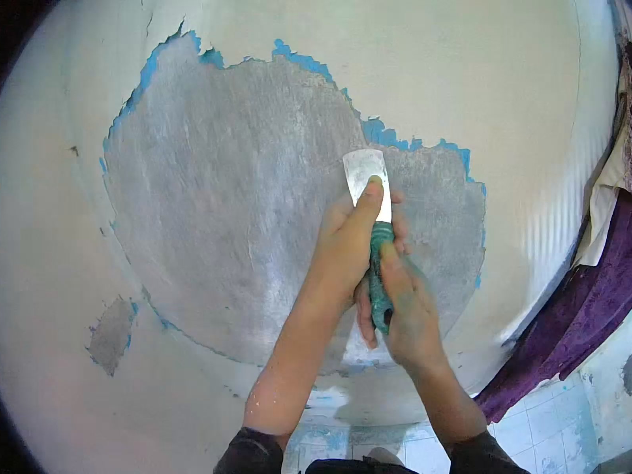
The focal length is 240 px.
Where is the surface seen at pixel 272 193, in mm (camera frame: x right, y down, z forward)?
(-50, -50, 273)

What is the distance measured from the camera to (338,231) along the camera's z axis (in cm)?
20.2

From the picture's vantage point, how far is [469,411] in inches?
9.34

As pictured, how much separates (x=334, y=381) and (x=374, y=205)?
580 millimetres

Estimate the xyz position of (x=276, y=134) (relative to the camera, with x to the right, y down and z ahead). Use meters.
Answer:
(-0.041, -0.104, 0.230)

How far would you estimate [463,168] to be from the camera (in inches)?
8.73

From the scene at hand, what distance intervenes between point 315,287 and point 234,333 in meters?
0.376

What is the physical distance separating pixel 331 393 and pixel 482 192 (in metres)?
0.728

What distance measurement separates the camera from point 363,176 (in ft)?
0.748

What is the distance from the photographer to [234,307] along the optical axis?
42.1 centimetres

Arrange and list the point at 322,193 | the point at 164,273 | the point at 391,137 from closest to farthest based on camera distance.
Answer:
the point at 391,137, the point at 322,193, the point at 164,273

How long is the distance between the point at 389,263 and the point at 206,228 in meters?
0.247

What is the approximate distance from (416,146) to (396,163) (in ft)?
0.089

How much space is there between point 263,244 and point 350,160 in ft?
0.528

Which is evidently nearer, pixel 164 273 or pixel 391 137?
pixel 391 137

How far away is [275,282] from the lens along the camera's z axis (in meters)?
0.362

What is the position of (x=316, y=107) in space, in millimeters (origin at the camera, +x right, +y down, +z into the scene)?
(-2, -125, 211)

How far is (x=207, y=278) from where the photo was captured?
38.3 centimetres

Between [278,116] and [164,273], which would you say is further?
[164,273]

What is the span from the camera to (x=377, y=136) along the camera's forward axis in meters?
0.221

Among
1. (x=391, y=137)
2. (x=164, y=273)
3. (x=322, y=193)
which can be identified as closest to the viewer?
(x=391, y=137)

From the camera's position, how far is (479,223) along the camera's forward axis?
25.8cm
